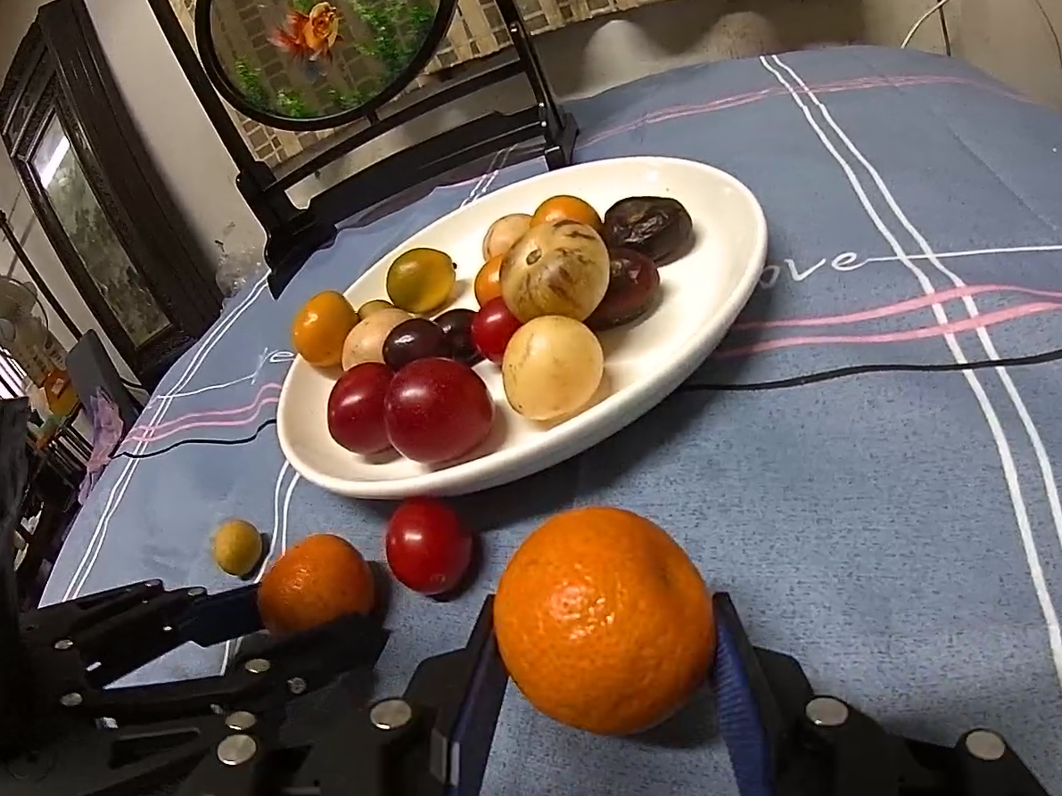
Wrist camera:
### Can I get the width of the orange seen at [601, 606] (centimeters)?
Roughly 4.4 centimeters.

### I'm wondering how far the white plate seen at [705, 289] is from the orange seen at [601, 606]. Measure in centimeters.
Roughly 17.5 centimeters.

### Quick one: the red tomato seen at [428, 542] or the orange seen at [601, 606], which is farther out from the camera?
The red tomato.

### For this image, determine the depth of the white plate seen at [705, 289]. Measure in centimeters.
Roughly 22.8 centimeters.

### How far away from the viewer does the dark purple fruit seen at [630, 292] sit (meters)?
Roughly 0.222 meters.

